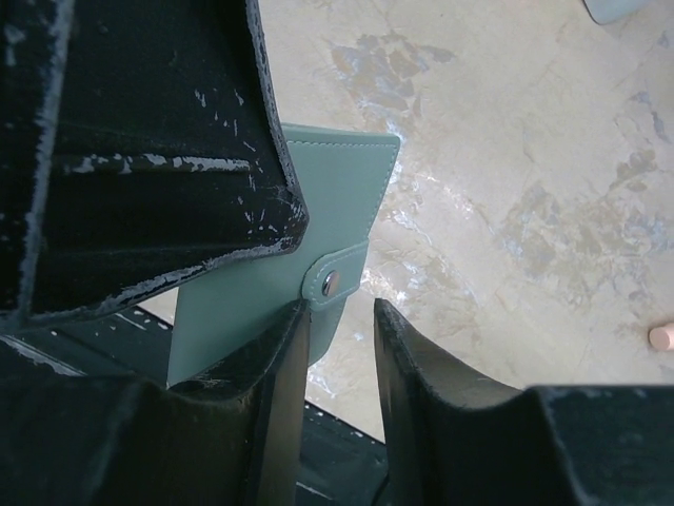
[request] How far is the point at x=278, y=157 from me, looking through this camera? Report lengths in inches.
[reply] 3.7
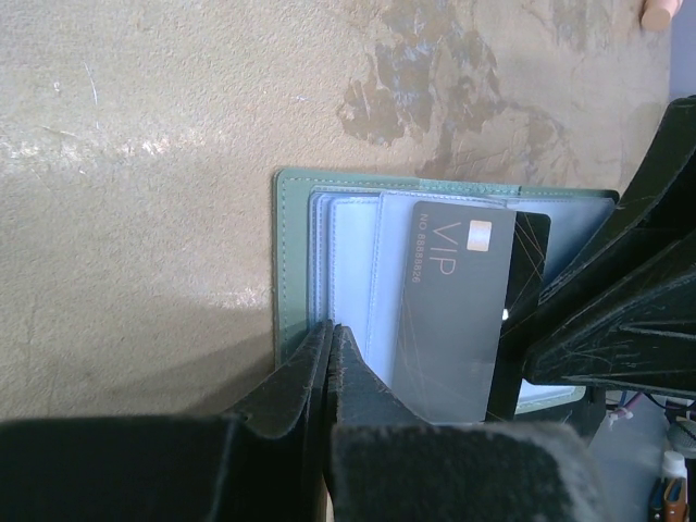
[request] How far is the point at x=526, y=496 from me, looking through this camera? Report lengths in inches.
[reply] 1.2
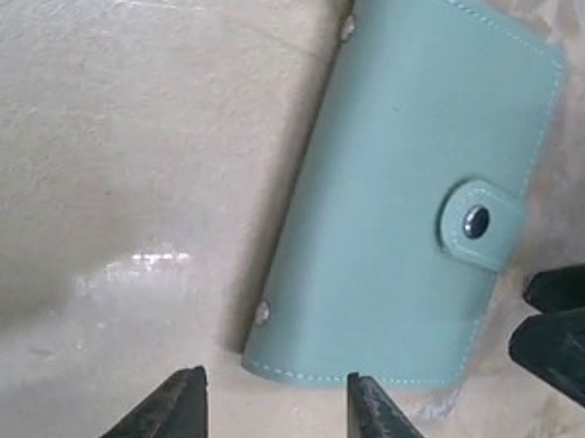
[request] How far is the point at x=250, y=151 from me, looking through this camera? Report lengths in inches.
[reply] 7.2
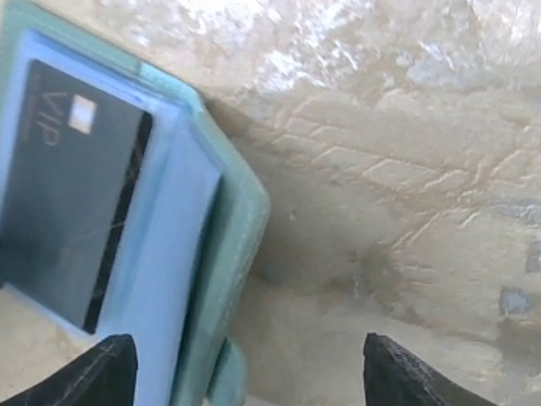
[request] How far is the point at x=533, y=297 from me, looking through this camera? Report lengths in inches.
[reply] 6.9
